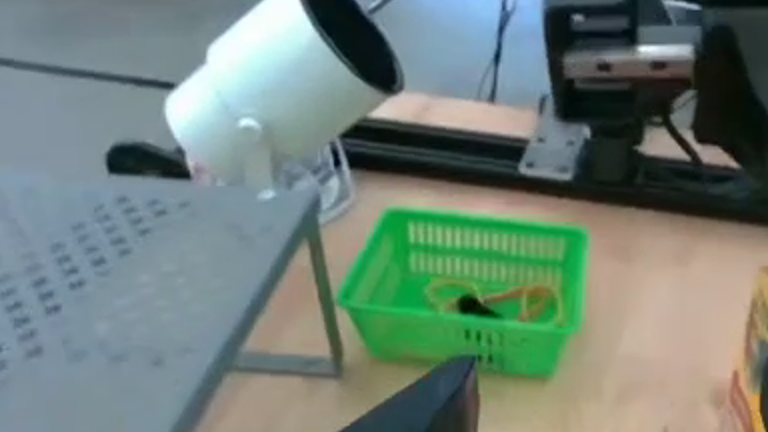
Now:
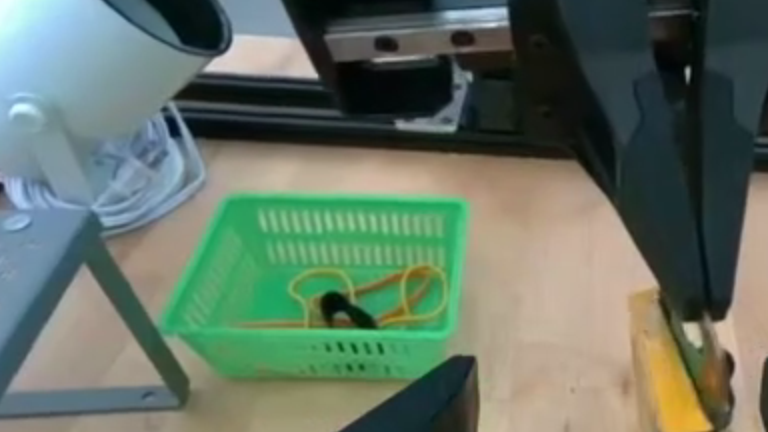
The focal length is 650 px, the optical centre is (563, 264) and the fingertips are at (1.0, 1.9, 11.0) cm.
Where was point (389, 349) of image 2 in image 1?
[519, 342]
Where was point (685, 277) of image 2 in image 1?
out of view
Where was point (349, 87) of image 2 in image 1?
[564, 100]
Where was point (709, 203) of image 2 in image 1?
out of view
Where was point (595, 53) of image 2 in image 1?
[760, 70]
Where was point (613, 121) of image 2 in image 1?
out of view
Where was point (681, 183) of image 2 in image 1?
out of view
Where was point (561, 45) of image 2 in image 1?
[736, 64]
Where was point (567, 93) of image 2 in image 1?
[734, 101]
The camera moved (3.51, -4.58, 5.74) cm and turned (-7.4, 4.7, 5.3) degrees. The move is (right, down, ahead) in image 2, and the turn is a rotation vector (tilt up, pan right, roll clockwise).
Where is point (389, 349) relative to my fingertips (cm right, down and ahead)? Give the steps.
Match in image 1: (519, 342)
Lens distortion: small
Without the rotation = (519, 342) rotated by (7.4, -4.7, -5.3) degrees = (469, 264)
Disparity in y = 264 - 349 = -85 px
Pixels from centre = 264 - 264 = 0 px
Depth = (focal length * move down - pixels from centre * move ahead) / disparity = (650 * (-4.58) - 0 * 5.74) / (-85) = (-2977 - 0) / (-85) = -2977 / (-85) = 35.0 cm
Right of the camera = (x - centre x) * depth / focal length = (389 - 563) * 35.0 / 650 = -9.4 cm
Down from the camera = (y - centre y) * depth / focal length = (349 - 264) * 35.0 / 650 = 4.6 cm
From the fingertips = (right, down, depth) - fingertips = (-9.4, 4.6, 35.0) - (1.0, 1.9, 11.0) = (-10.4, 2.7, 24.0) cm
Is that point where the fingertips would close? no
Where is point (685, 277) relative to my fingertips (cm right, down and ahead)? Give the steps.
Match in image 1: out of view, so can't triangulate
Depth by eye ~ 13.0 cm
Right of the camera = (x - centre x) * depth / focal length = (685 - 563) * 13.0 / 650 = 2.4 cm
Down from the camera = (y - centre y) * depth / focal length = (277 - 264) * 13.0 / 650 = 0.3 cm
From the fingertips = (right, down, depth) - fingertips = (2.4, 0.3, 13.0) - (1.0, 1.9, 11.0) = (1.4, -1.6, 2.0) cm
Is that point where the fingertips would close? no
